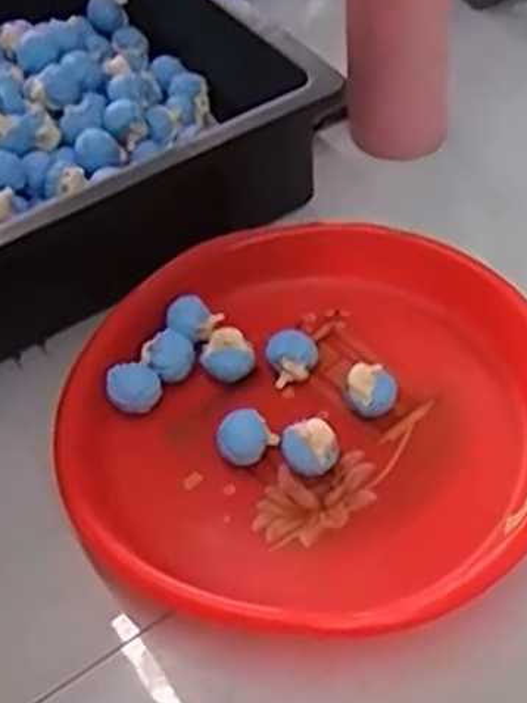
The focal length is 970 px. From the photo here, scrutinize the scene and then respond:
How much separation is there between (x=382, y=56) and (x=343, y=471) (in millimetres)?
267

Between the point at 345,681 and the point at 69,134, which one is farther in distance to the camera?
the point at 69,134

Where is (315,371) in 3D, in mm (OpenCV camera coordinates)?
(29, 11, 529)

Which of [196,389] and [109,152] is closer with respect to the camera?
[196,389]

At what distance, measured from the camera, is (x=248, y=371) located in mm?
532

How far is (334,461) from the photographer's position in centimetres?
48.7

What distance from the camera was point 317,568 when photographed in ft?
1.499

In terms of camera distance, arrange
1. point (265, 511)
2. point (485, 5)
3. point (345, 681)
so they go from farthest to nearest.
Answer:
point (485, 5), point (265, 511), point (345, 681)

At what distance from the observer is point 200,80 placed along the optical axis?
0.678 m

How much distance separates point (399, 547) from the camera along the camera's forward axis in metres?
0.458

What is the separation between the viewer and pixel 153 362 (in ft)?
1.727

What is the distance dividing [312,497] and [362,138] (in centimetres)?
27.0

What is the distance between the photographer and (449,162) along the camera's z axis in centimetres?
67.6

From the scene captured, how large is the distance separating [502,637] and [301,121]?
1.004 ft

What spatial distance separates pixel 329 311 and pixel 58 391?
0.517 feet

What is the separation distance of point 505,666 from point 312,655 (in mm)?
86

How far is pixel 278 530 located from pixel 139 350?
0.130m

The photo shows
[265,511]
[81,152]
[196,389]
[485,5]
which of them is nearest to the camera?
[265,511]

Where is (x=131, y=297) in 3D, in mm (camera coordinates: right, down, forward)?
(-73, -30, 549)

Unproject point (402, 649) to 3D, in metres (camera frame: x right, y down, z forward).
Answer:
(0.062, 0.134, 0.432)

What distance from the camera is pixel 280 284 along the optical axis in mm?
568

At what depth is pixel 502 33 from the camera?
745 millimetres

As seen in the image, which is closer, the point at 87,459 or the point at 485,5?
the point at 87,459
